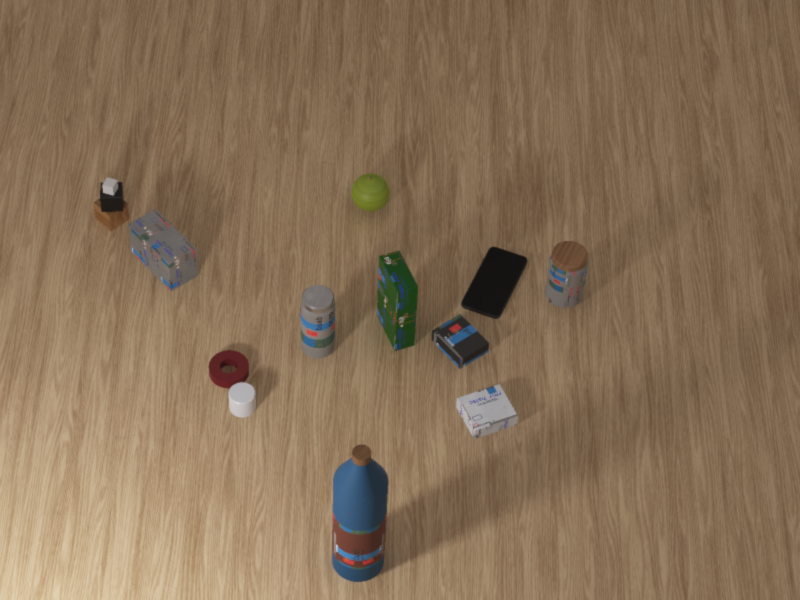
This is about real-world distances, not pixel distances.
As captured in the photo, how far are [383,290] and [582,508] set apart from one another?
1.749ft

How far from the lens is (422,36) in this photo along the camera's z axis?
4.23 metres

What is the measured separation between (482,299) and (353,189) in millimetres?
338

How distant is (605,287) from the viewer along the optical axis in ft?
12.52

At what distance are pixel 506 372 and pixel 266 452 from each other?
46.4 centimetres

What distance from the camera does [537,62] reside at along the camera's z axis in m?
4.20

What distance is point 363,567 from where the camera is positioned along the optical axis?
132.14 inches

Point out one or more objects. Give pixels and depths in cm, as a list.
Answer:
- bottle (359,516): 323.8 cm

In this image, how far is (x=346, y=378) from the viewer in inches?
144.06

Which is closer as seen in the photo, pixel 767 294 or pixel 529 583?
pixel 529 583

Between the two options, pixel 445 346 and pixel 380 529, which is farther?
pixel 445 346

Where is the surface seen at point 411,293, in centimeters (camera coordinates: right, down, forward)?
(2.0, -1.1, 359.0)

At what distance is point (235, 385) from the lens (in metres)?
3.59

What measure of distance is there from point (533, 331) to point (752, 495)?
508 mm

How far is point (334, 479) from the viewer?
10.609ft

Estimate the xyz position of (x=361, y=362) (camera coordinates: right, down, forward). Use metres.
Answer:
(-0.070, 0.113, 3.683)

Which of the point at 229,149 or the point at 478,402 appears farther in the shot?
the point at 229,149

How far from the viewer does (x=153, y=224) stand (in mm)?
3773
